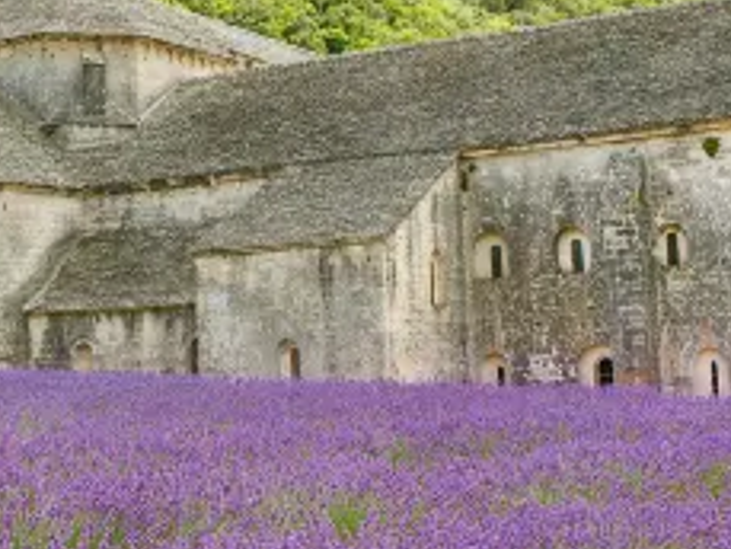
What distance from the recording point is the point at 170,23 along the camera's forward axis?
39.5 meters

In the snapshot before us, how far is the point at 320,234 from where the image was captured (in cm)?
2916

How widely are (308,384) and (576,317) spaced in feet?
31.2

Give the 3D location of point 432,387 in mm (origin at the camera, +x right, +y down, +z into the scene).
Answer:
(934, 1631, 22123)

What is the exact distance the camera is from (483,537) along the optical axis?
24.7ft

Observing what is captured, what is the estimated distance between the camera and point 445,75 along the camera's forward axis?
3403cm

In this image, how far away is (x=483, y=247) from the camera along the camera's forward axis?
31415mm

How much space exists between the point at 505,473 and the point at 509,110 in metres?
21.6

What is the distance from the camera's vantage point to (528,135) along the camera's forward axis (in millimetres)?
30566

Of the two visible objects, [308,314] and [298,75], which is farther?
[298,75]

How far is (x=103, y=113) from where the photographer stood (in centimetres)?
3677

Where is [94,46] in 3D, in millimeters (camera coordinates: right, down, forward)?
(-6853, -5790, 36955)

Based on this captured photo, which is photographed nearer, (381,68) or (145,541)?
(145,541)

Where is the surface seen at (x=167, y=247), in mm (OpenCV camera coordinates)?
(-4442, -599, 33217)

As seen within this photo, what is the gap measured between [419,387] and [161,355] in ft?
35.3

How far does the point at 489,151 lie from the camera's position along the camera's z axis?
3114 centimetres

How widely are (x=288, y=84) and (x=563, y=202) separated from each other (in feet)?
28.4

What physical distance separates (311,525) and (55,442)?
3723 mm

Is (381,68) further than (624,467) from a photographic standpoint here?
Yes

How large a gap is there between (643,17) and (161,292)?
12007 millimetres

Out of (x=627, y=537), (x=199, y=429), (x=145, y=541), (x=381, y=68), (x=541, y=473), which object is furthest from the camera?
(x=381, y=68)

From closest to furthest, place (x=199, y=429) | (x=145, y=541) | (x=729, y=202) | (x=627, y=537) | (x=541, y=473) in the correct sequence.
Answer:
(x=145, y=541)
(x=627, y=537)
(x=541, y=473)
(x=199, y=429)
(x=729, y=202)

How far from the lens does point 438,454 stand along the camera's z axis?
1253 cm
